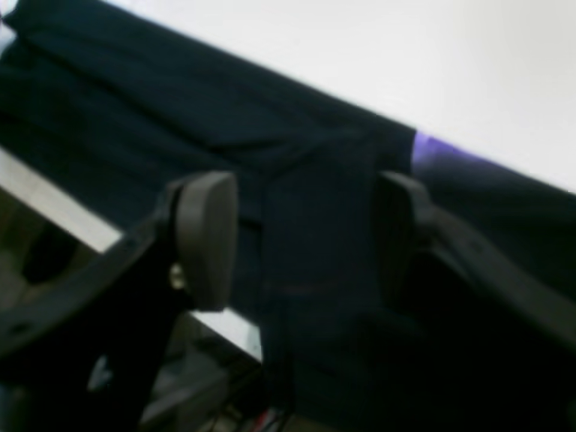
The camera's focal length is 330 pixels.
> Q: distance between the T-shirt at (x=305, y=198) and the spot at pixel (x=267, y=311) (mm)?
94
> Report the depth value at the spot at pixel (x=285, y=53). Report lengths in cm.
29.4
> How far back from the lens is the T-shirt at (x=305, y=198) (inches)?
10.6
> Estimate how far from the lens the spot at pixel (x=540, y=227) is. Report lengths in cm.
21.8
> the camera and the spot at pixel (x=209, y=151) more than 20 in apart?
no
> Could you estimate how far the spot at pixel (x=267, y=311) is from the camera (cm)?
25.1
